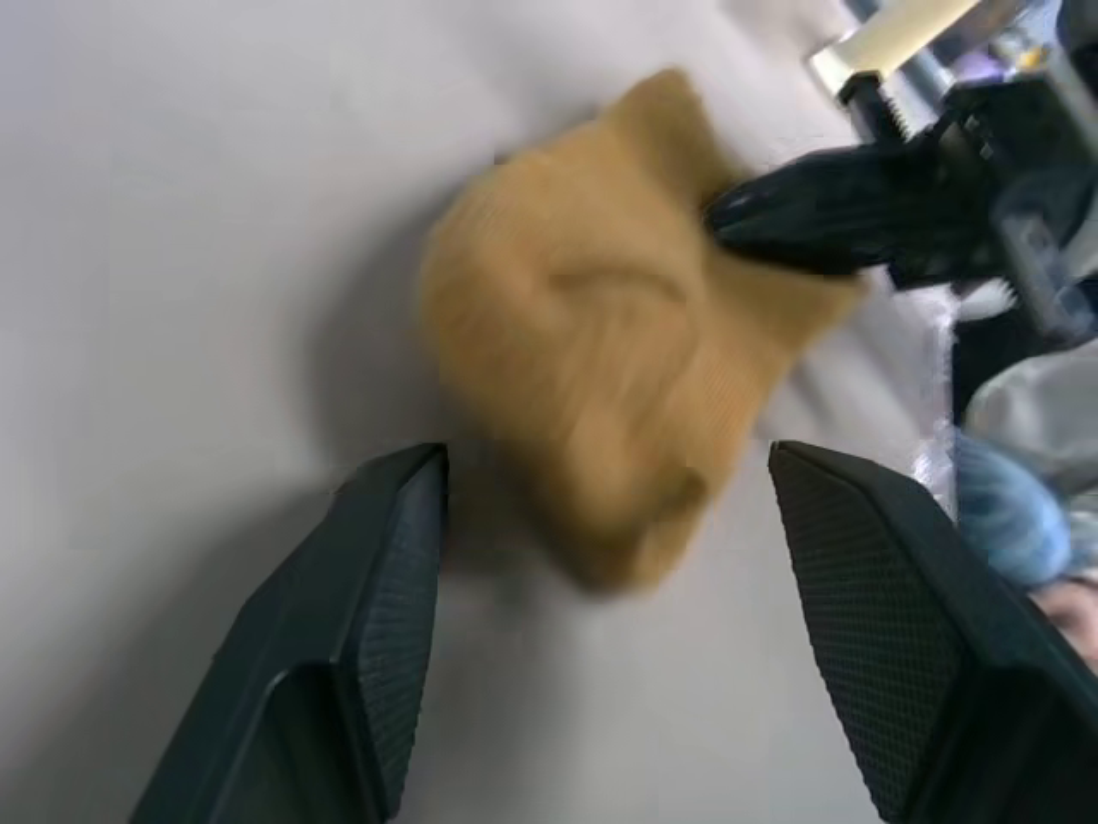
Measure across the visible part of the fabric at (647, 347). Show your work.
Actual size ~ 7.0 cm
Endpoints: (495, 169), (738, 453)
Size in the image = sqrt((738 - 495)**2 + (453 - 169)**2) = 374 px
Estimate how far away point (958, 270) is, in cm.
20.2
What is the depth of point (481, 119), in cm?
15.8
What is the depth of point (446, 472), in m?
0.10
